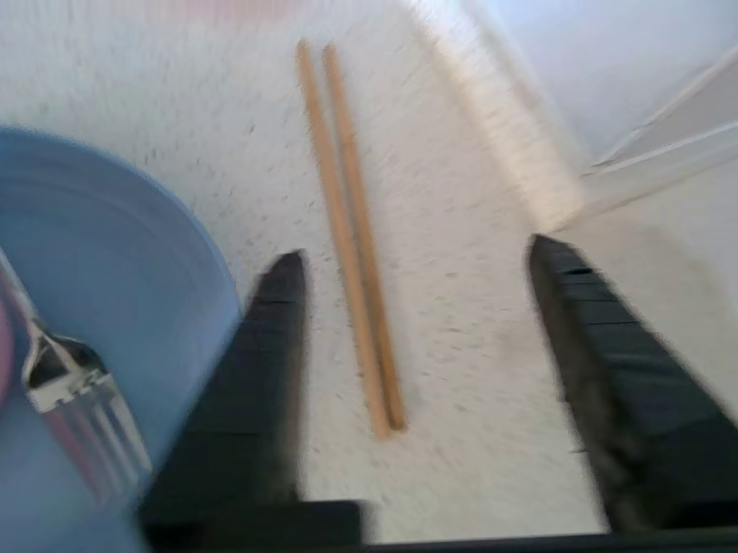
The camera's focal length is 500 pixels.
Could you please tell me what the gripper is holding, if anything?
Nothing; it's empty
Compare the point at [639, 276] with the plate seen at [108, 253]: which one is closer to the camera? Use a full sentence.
Out of the point at [639, 276] and the plate seen at [108, 253], closest to the camera is the plate seen at [108, 253].
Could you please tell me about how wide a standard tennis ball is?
A standard tennis ball is about 6.7 centimetres in diameter.
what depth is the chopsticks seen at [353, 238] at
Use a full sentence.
The photo places the chopsticks seen at [353, 238] at a depth of 0.265 meters.
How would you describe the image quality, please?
Soft and somewhat blurry
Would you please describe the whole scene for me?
Two thin light-wood sticks, which look like chopsticks, lie side by side on a pale speckled surface. A metal fork rests on a blue plate at the left, with part of a pink object at the edge. Two dark gripper fingers reach in from below, and a whitish, partly see-through object is at the upper right.
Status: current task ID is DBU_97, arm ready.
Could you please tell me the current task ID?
DBU_97
